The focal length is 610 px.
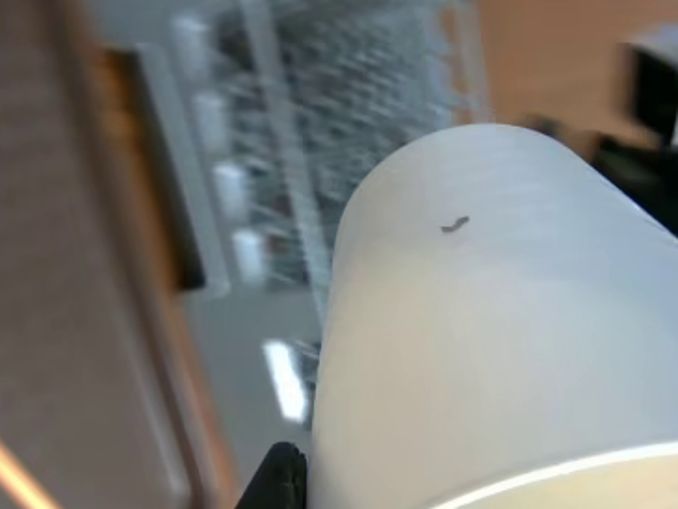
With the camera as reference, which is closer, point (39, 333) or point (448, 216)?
point (448, 216)

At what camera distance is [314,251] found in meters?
0.331

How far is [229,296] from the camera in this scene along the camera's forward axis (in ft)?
1.183

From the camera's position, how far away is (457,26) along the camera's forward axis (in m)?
0.773

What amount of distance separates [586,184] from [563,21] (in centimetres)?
81.1

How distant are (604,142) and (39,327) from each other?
0.979ft

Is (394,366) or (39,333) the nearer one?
(394,366)

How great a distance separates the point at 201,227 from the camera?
350mm

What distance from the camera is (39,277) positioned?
285mm

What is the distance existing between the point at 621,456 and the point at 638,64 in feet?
0.852

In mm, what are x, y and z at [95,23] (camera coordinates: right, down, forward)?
(-134, -127, 324)

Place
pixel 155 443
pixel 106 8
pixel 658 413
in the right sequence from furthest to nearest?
pixel 155 443 > pixel 106 8 > pixel 658 413

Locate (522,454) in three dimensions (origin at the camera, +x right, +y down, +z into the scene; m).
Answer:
(0.019, 0.021, 0.063)

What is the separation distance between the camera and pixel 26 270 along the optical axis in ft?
0.917

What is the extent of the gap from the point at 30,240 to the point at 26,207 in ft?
0.053

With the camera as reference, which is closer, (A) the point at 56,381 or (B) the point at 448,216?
(B) the point at 448,216

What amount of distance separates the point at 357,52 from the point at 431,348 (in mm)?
559

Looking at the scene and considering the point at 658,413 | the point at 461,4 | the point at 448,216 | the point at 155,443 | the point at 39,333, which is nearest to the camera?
the point at 658,413

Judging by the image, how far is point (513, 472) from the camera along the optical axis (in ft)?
0.201

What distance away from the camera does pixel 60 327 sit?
294 millimetres

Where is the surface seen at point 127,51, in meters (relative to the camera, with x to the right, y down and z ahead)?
(-0.117, -0.112, 0.326)

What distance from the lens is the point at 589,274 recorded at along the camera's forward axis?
0.282ft

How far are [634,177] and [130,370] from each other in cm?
27.9
